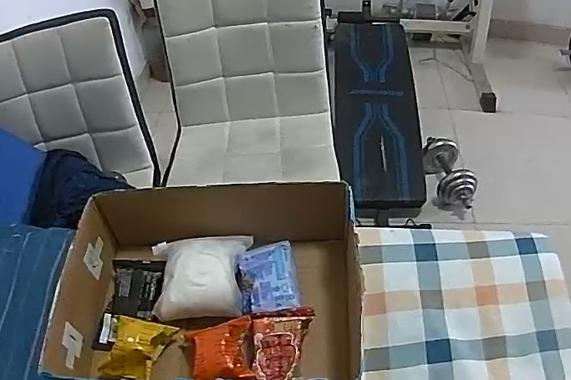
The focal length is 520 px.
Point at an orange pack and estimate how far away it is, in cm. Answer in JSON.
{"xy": [221, 350], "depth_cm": 54.8}
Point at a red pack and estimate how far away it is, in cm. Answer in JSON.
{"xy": [282, 344], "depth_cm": 56.1}
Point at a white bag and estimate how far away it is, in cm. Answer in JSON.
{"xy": [200, 279], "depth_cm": 60.0}
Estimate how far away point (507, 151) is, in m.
1.78
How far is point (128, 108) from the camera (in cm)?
111.2
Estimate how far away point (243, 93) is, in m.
1.26
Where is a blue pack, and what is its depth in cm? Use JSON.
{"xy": [271, 279], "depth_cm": 60.5}
